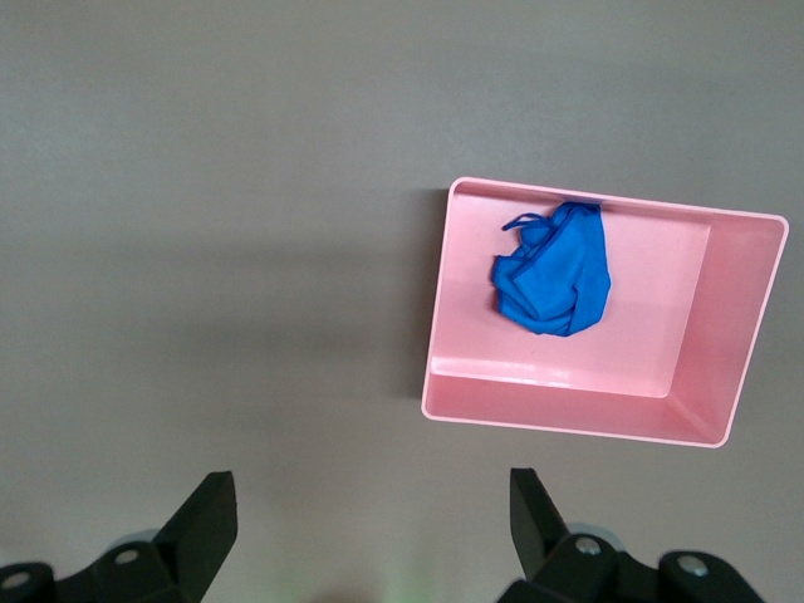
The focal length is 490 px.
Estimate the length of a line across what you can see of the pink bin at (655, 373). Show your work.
Physical span ≈ 33.0 cm
Edges: (436, 296), (755, 336)
Apparent span = sqrt((755 - 436)^2 + (336 - 296)^2) = 321 px
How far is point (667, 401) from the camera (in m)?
0.59
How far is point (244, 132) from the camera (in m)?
0.53
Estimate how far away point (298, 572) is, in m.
0.67
